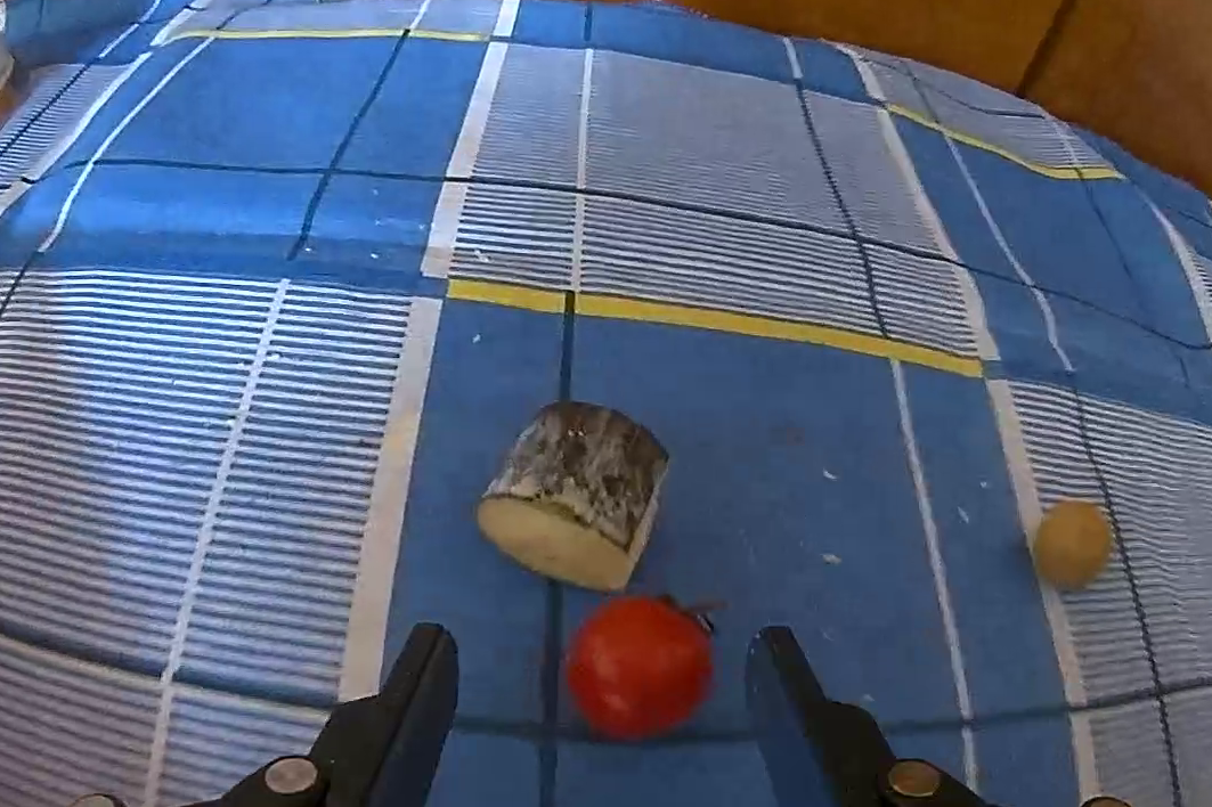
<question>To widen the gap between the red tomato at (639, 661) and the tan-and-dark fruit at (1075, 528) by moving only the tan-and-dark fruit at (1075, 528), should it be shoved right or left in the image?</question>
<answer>right</answer>
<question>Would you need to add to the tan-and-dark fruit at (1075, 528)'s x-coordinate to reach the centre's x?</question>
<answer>no</answer>
